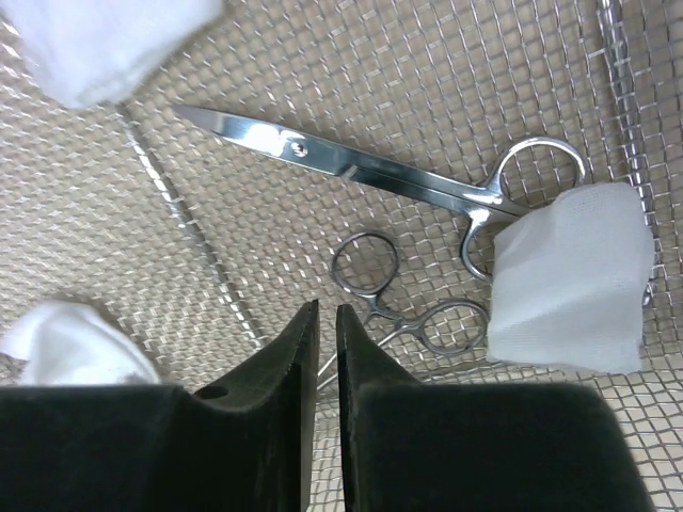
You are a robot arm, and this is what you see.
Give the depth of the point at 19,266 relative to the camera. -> Somewhere near 7.6 inches.
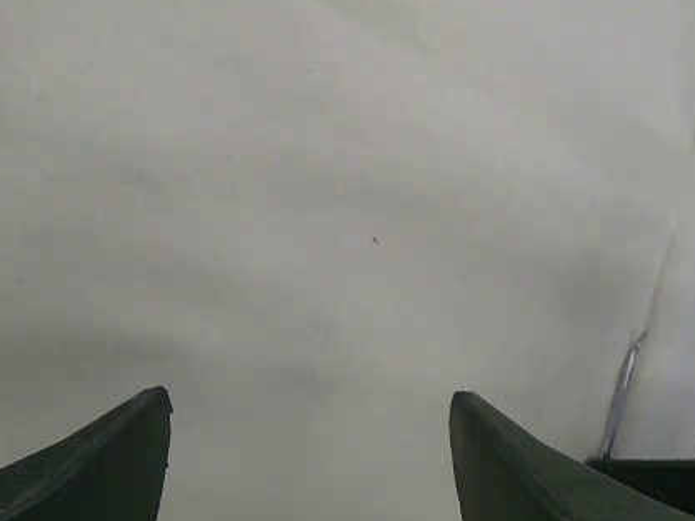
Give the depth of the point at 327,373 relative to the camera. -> Somewhere near 9.1 inches.
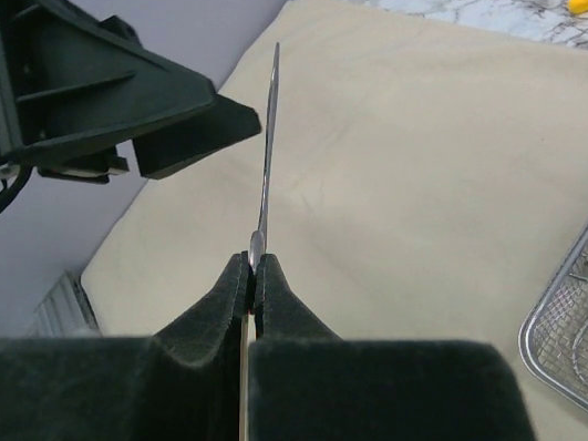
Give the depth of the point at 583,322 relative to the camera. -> Somewhere near 12.4 inches.
